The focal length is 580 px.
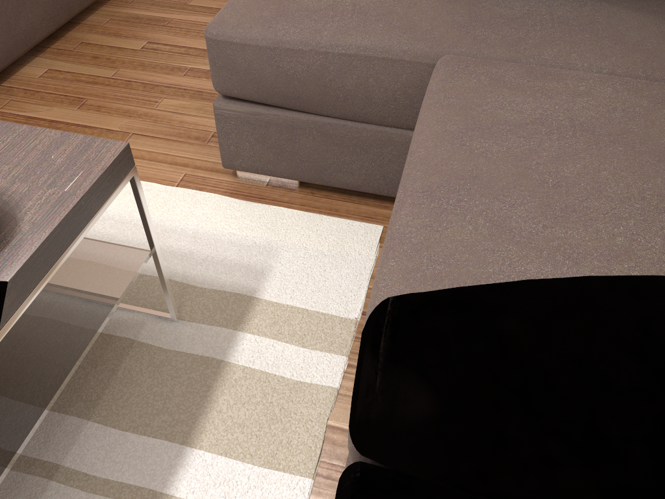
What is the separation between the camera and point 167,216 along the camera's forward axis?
5.86ft

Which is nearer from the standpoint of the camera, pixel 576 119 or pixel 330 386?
pixel 576 119

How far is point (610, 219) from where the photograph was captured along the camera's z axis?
94 centimetres

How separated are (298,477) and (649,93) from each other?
44.7 inches

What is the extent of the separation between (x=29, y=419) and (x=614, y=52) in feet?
4.94

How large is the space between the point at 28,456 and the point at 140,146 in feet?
3.79

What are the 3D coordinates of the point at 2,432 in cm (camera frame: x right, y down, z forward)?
(-58, 32, 100)

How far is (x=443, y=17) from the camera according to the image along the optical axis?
1521 mm

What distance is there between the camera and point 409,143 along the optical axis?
64.6 inches

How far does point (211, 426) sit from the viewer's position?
130 cm

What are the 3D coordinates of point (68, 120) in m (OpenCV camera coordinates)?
(-1.00, -0.49, 2.17)

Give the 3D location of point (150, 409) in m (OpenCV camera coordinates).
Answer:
(-0.42, 0.37, 1.33)

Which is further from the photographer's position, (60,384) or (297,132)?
(297,132)

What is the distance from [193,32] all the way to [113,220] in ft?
4.34

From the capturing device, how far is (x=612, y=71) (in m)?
1.38

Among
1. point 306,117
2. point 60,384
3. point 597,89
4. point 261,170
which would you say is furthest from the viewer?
point 261,170

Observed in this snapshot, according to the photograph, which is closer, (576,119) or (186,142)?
(576,119)

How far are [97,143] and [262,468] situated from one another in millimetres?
750

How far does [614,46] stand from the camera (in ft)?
4.66

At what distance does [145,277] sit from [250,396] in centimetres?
50

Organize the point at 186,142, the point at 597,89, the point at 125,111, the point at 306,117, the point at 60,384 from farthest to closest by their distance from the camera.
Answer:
the point at 125,111, the point at 186,142, the point at 306,117, the point at 597,89, the point at 60,384

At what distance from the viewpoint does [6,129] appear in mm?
1147

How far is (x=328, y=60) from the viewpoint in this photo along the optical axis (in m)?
1.52
